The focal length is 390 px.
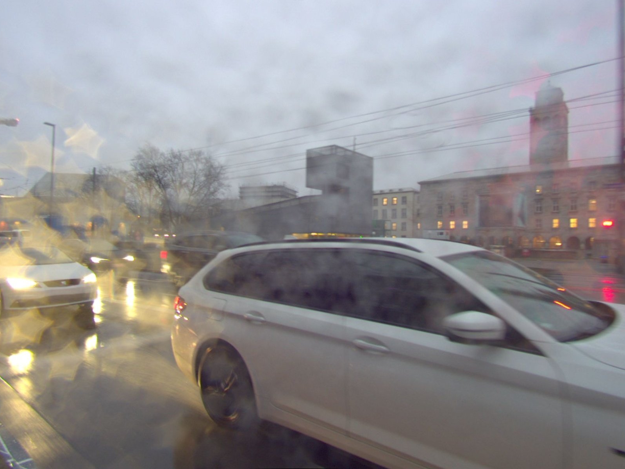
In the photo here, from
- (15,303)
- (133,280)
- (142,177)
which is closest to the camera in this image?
(15,303)

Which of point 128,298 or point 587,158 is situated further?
point 587,158

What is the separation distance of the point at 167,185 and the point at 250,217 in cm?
2351

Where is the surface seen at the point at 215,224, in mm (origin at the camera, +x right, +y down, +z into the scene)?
(-16164, -1628, 64277)

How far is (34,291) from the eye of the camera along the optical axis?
296 inches

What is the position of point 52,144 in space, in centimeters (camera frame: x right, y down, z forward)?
(-1699, -576, 2501)

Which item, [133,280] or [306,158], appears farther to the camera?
[306,158]

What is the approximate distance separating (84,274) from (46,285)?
2.26ft

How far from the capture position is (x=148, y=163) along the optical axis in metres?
69.9

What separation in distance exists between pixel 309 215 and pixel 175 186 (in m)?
39.5

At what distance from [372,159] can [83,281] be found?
50.7 m

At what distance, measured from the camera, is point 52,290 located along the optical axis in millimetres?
7850

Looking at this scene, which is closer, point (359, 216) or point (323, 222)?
point (323, 222)

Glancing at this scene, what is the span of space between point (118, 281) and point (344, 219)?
3785 centimetres

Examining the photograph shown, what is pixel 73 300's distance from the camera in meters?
8.09

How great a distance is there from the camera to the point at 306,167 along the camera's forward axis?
51733mm

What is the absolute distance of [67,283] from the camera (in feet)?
26.3

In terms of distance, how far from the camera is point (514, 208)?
5551cm

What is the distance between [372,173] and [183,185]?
134ft

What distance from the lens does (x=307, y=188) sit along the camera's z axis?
51.8 meters

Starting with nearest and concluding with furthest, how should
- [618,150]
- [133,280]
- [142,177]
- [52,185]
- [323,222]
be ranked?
1. [133,280]
2. [618,150]
3. [52,185]
4. [323,222]
5. [142,177]

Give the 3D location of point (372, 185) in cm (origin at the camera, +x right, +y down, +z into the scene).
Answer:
(855, -685, 5607)

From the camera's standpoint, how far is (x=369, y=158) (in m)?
55.6
